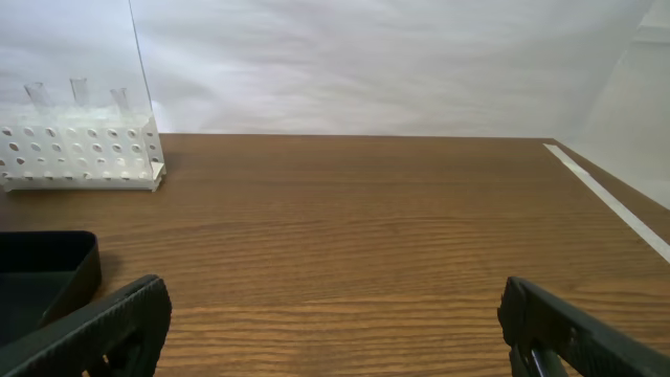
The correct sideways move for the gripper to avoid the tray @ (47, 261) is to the right.
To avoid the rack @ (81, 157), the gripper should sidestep right.
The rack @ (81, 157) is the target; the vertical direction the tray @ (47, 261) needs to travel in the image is up.
